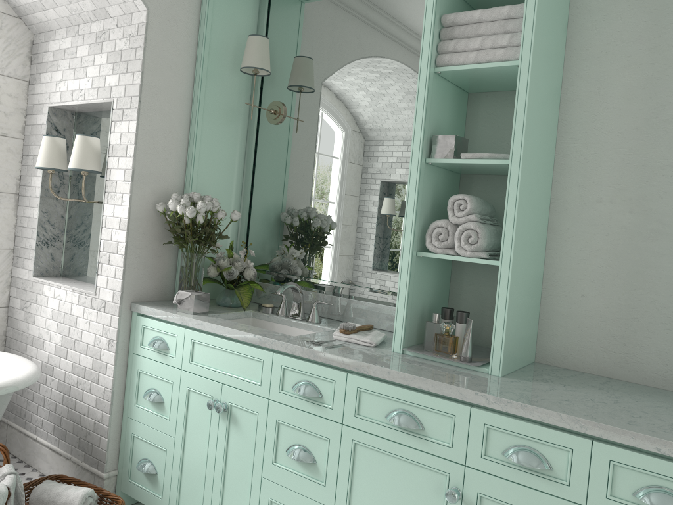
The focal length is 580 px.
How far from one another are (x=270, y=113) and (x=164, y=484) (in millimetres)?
2167

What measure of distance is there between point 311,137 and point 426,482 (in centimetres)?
204

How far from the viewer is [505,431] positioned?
1.99 meters

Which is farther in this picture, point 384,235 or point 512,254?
point 384,235

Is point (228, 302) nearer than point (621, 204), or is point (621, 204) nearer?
point (621, 204)

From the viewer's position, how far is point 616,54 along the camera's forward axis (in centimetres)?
252

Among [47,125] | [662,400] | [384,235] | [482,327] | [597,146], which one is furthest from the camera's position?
[47,125]

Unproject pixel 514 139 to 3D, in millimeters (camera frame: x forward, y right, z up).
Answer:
(2314, 707, 351)

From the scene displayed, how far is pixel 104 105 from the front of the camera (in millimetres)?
3452

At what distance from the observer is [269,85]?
12.1 feet

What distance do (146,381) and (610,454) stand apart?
7.53 ft

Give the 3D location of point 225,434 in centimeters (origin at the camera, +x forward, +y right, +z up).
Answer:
(276, -52, -98)

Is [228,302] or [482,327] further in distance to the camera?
[228,302]

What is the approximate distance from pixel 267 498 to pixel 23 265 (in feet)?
7.54

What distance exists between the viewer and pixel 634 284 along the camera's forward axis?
244 cm

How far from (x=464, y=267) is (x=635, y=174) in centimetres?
86

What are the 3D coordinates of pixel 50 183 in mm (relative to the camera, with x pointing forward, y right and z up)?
(3571, -1755, 275)

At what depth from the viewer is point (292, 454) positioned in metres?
2.48

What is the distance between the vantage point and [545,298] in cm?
264

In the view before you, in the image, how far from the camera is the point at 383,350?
2589mm

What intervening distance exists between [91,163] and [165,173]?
1.35 feet

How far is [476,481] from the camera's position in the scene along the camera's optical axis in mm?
2044

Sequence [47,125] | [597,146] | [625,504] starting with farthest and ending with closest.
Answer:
[47,125], [597,146], [625,504]
